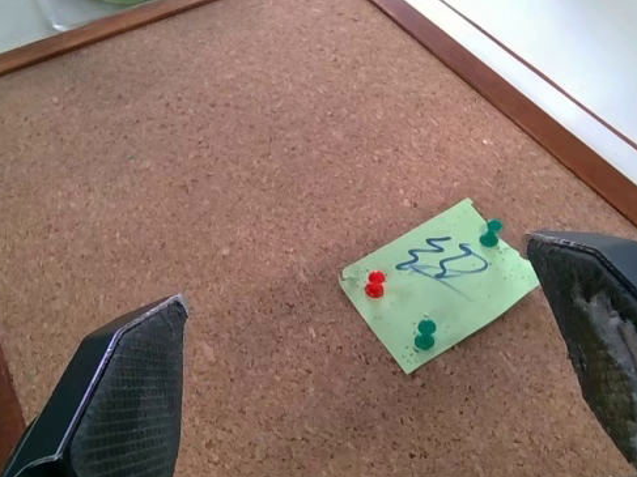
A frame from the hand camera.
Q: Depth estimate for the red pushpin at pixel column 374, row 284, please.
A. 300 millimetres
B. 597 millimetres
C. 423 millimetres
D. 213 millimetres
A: D
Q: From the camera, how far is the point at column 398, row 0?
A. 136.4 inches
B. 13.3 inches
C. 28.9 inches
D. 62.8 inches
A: B
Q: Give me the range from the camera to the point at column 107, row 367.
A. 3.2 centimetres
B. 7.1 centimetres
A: B
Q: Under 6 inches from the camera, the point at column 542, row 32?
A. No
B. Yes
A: A
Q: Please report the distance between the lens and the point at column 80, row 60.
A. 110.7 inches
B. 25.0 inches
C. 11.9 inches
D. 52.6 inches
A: C
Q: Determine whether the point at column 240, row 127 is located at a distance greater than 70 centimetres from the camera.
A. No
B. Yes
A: A
